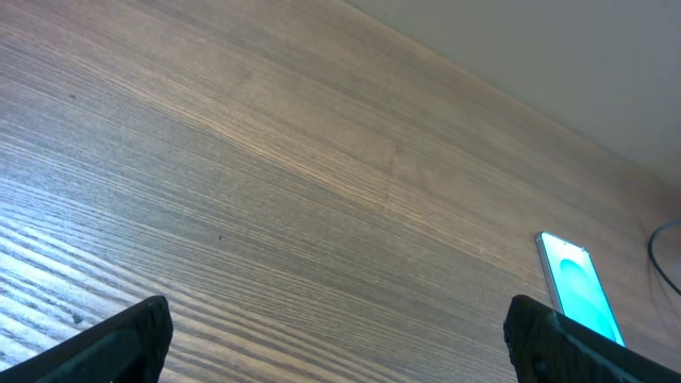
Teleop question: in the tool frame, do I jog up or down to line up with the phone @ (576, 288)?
down
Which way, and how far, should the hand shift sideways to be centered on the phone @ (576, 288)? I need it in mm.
right: 233
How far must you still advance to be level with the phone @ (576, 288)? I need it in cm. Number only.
19.2
